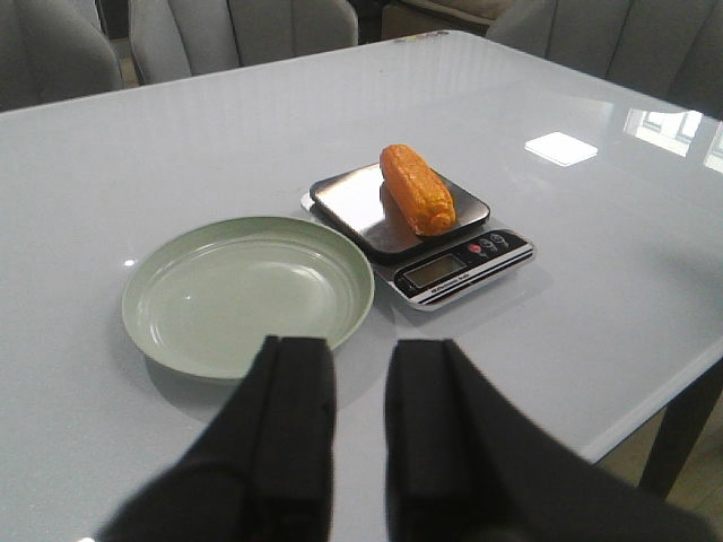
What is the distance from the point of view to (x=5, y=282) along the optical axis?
484 millimetres

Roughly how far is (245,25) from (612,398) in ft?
3.560

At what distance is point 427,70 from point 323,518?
0.949 metres

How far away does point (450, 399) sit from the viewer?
0.092 m

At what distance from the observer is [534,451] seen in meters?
0.072

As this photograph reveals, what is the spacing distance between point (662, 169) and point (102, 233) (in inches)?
25.24

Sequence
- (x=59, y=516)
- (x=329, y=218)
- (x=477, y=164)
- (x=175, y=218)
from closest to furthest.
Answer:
(x=59, y=516) → (x=329, y=218) → (x=175, y=218) → (x=477, y=164)

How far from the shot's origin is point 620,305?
48.0cm

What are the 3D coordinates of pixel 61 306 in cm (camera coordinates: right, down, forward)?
(-24.9, 5.0, 46.2)

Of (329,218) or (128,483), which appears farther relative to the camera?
(329,218)

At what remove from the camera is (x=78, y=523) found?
0.319m

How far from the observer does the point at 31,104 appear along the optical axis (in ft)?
3.273

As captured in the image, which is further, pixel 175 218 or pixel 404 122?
pixel 404 122

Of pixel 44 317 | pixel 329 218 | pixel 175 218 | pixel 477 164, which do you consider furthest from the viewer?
pixel 477 164

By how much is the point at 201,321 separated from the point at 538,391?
26.1 centimetres

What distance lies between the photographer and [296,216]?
0.580 metres

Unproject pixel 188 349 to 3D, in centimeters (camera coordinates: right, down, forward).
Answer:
(-13.0, 7.7, 41.4)

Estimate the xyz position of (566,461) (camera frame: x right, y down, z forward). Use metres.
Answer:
(0.026, 0.027, 0.070)

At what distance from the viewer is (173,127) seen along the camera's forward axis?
2.456 feet

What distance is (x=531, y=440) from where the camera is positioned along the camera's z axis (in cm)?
7.4

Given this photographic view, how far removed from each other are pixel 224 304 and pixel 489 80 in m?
0.651

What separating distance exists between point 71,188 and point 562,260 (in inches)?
20.60

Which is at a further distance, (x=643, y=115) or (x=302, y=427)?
(x=643, y=115)
